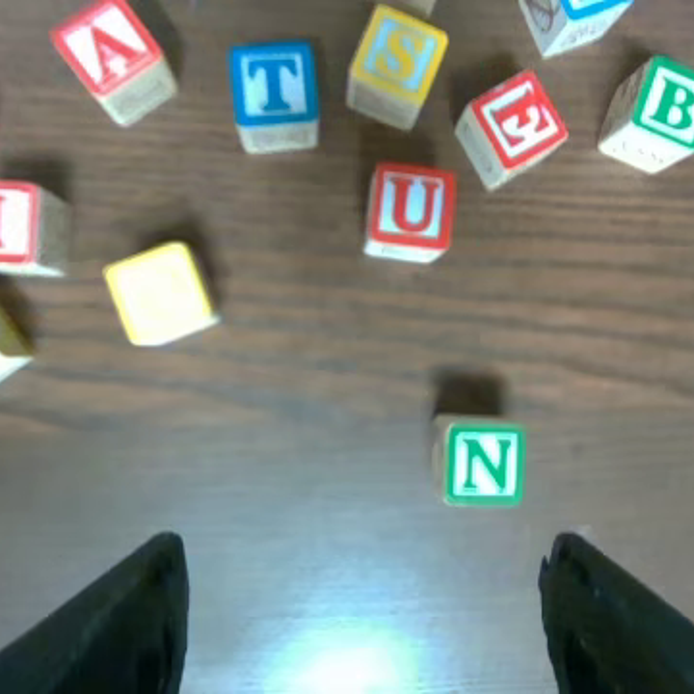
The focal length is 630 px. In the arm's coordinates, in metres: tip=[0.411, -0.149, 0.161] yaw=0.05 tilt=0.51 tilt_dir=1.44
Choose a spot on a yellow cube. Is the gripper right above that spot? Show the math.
Yellow cube: pixel (160, 297)
Where the gripper would land: (318, 445)
Gap right in the picture ≈ -0.059 m
Gap up in the picture ≈ 0.057 m
Picture right, in the arm's axes = (cos(yaw), sin(yaw)) = (cos(0.05), sin(0.05)) = (0.999, 0.050)
Picture up, in the arm's axes = (-sin(yaw), cos(yaw)) = (-0.050, 0.999)
Move = gap right * picture right + gap up * picture up = -0.059 * (0.999, 0.050) + 0.057 * (-0.050, 0.999) = (-0.062, 0.054) m
Goal = tip + move = (0.411, -0.149) + (-0.062, 0.054) = (0.349, -0.095) m
Length of the move = sqrt((-0.062)^2 + 0.054^2) = 0.082 m
Lined up (within 0.02 m)? 0.082 >= 0.02, so no
